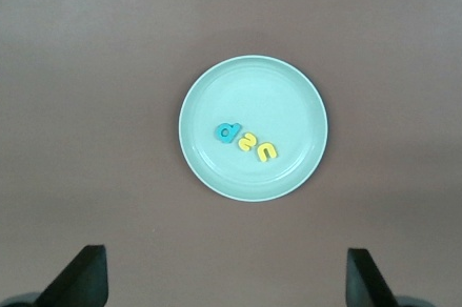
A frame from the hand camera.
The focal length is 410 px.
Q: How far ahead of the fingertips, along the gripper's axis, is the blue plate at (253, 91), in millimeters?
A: 398 millimeters in the pointing direction.
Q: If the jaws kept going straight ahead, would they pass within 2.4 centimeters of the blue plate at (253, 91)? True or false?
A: False.
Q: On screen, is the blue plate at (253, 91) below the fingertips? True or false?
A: False.
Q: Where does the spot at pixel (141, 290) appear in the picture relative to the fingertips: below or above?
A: In the picture, the spot at pixel (141, 290) is below the fingertips.
